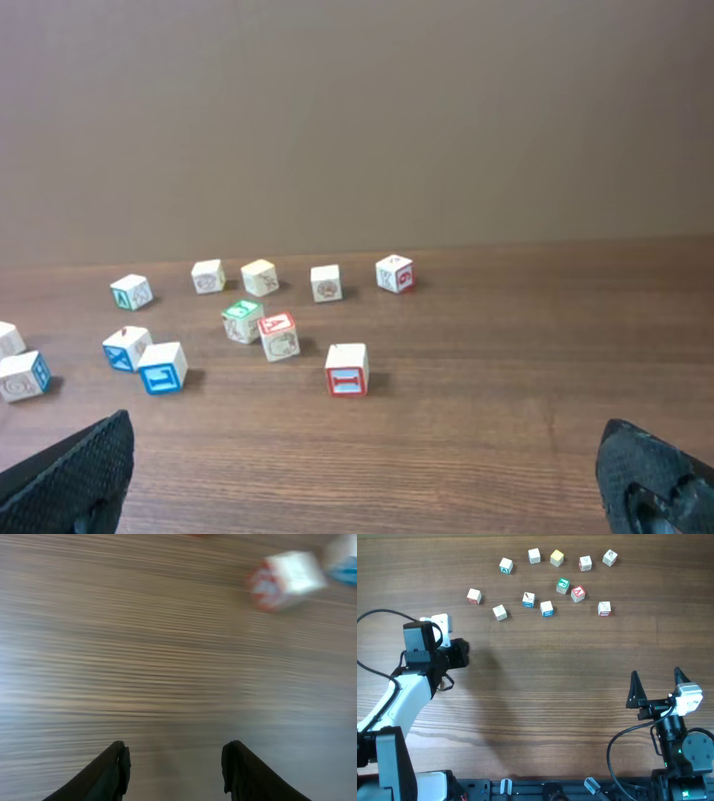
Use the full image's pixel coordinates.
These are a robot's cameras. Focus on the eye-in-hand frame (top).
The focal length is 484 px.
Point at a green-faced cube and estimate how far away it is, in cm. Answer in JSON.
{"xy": [241, 321], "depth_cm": 45.8}
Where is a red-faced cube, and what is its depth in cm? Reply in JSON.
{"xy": [278, 334], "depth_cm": 43.0}
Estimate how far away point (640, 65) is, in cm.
50.8
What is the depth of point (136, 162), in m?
0.62
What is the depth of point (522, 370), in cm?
39.1
